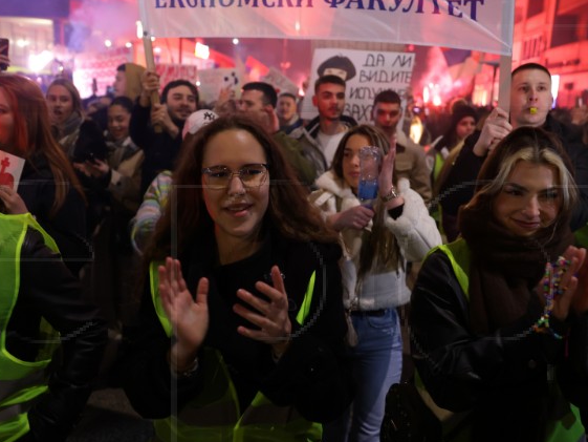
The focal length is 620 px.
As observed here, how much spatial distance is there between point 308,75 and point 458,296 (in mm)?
4626

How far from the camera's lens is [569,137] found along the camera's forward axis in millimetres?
2128

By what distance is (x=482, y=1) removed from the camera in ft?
7.68

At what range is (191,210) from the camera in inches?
69.7

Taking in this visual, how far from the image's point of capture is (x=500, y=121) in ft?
6.30

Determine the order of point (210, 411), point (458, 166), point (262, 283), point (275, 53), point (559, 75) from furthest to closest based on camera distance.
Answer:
point (275, 53), point (559, 75), point (458, 166), point (210, 411), point (262, 283)

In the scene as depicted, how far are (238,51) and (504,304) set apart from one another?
21.8ft

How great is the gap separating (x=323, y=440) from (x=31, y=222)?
5.45 ft

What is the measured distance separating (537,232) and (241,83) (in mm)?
6016

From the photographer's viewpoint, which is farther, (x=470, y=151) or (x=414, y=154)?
(x=414, y=154)

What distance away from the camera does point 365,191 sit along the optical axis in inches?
75.7

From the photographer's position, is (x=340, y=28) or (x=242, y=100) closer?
(x=340, y=28)

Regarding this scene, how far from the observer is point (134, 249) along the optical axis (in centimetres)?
219

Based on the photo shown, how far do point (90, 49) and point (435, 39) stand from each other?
8.90 metres

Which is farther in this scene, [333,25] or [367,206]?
[333,25]

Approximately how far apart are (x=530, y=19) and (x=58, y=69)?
12.8ft

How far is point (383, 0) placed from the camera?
2491 mm

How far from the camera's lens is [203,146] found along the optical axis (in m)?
1.72

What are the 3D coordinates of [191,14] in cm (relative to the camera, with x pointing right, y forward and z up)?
(-45, 268, 89)

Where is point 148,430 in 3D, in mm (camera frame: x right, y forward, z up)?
(-888, 3695, -1278)

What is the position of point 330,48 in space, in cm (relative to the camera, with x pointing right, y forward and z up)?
(33, 558, 154)

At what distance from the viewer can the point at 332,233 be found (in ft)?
6.09

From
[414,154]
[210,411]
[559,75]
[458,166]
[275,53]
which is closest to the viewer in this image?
[210,411]
